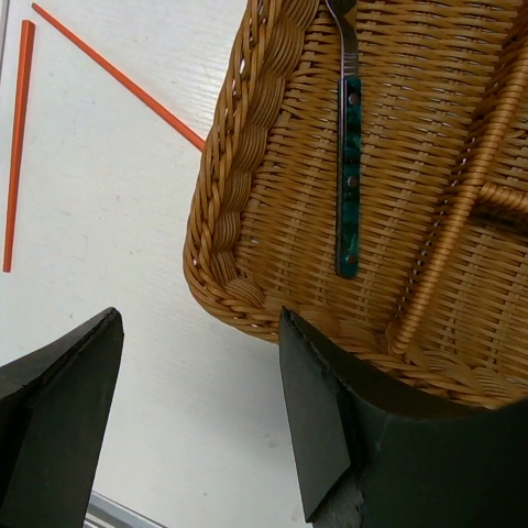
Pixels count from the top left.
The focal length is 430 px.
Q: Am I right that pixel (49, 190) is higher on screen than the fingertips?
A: Yes.
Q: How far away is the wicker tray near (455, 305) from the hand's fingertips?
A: That's about 181 mm.
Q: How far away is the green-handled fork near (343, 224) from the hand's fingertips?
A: That's about 141 mm.
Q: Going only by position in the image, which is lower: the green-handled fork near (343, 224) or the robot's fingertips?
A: In the image, the robot's fingertips appear lower than the green-handled fork near (343, 224).
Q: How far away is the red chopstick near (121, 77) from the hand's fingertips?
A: That's about 220 mm.
